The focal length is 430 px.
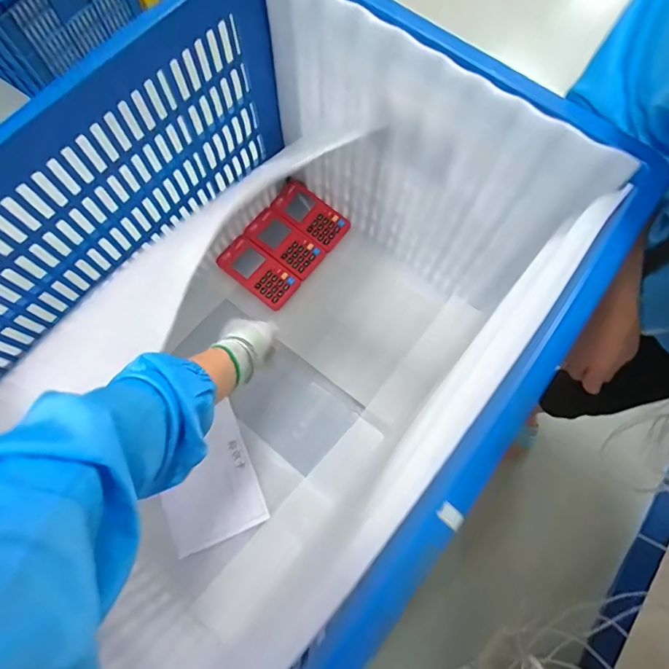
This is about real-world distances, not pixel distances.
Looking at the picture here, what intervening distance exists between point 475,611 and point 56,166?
47.20 inches

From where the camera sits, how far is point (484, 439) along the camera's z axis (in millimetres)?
297

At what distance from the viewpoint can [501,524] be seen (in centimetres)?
106.8

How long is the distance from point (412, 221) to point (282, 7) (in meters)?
0.313

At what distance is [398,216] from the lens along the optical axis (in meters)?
0.663

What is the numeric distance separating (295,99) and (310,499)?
58.0cm

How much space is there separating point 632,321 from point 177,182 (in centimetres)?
58.0

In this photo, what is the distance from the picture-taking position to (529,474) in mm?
1070

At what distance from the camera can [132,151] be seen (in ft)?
1.578

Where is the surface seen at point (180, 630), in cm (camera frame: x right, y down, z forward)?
(-19.6, 37.6, 54.6)

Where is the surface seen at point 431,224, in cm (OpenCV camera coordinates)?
(14.0, -16.0, 62.2)

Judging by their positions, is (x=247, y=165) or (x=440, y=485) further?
(x=247, y=165)

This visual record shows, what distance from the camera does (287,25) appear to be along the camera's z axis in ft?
1.630

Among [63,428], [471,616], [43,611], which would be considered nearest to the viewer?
[43,611]

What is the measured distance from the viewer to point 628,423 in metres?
0.935

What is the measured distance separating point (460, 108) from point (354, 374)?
0.413 meters

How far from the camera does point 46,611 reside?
0.662 ft

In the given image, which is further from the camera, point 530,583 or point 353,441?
point 530,583

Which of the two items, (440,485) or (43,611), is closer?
(43,611)

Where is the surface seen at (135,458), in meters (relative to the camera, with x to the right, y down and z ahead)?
(-0.152, 0.095, 0.327)

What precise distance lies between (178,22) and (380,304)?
46.5 centimetres

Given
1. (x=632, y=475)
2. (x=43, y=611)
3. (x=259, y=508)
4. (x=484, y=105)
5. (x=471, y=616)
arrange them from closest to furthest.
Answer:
1. (x=43, y=611)
2. (x=484, y=105)
3. (x=259, y=508)
4. (x=632, y=475)
5. (x=471, y=616)

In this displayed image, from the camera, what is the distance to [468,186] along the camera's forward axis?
507 mm
